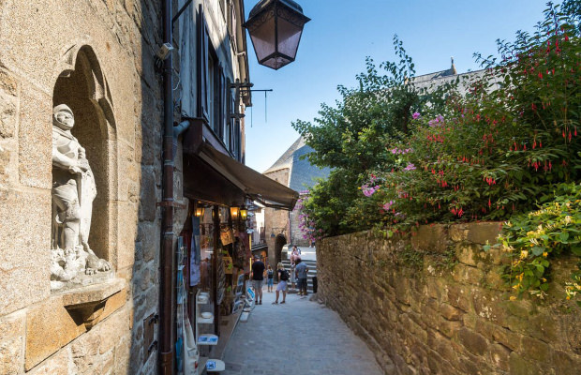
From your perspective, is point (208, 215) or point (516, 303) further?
point (208, 215)

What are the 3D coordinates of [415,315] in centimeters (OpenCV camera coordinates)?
(131, 134, 368)

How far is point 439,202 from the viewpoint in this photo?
320cm

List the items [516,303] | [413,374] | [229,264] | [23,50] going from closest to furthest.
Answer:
1. [23,50]
2. [516,303]
3. [413,374]
4. [229,264]

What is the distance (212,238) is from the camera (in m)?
6.50

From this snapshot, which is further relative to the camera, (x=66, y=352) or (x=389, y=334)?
(x=389, y=334)

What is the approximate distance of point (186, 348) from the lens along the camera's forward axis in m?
3.58

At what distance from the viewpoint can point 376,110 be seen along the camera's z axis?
8344 mm

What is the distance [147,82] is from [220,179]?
351cm

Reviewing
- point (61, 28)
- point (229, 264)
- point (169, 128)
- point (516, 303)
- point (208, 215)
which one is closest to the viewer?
point (61, 28)

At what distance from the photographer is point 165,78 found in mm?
3064

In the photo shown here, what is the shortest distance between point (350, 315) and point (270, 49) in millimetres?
5431

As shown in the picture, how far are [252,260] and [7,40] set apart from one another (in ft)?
58.0

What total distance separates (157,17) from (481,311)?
3.48 metres

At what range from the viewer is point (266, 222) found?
28000mm

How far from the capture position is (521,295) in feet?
6.72

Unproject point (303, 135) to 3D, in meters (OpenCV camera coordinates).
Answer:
(0.34, -1.41, 9.50)

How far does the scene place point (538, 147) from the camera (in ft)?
8.21

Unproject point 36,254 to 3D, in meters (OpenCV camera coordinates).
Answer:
(-0.95, 0.25, 1.31)

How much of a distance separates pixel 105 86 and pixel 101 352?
1429mm

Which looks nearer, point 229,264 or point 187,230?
point 187,230

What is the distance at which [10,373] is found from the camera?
3.83 feet

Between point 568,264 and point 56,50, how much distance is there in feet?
8.54
